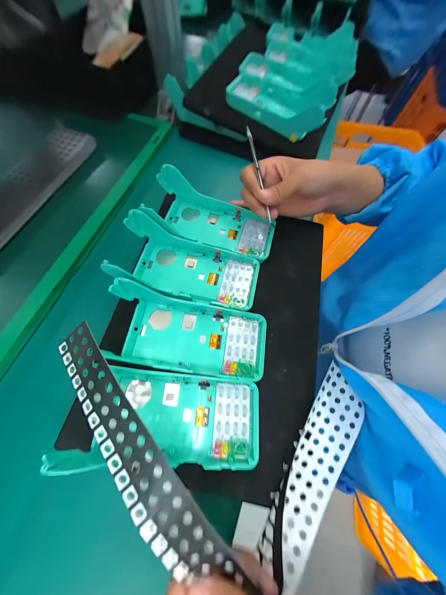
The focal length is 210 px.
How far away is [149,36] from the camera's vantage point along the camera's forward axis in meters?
0.374

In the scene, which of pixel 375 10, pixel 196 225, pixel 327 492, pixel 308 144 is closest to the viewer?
pixel 327 492

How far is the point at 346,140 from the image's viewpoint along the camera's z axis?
110.8 centimetres

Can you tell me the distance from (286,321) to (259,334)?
47 mm

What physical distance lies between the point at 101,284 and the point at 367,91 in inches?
56.46

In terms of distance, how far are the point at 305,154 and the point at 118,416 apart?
1.606 ft

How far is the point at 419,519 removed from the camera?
5.93 inches

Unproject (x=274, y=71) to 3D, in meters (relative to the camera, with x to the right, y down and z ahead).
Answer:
(0.105, -0.459, 0.425)

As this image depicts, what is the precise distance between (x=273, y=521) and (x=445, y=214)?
314 millimetres

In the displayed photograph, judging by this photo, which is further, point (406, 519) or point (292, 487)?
point (292, 487)

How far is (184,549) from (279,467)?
0.097 meters

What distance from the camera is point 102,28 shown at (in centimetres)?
44.7

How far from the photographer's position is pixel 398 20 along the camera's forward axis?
2.513 feet

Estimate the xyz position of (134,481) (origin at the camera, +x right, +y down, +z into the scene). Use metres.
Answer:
(-0.062, 0.127, 0.145)

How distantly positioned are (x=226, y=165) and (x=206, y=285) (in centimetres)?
28.6

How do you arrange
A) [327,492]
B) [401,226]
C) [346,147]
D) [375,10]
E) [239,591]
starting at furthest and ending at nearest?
[346,147] → [375,10] → [401,226] → [327,492] → [239,591]

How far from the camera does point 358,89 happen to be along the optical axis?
96.0cm

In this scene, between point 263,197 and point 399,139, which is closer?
point 263,197

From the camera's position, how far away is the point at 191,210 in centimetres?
31.7

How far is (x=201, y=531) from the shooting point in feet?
0.455

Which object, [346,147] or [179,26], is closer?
[179,26]

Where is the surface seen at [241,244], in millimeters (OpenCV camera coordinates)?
(25, -73, 289)

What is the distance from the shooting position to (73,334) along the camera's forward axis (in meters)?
0.183
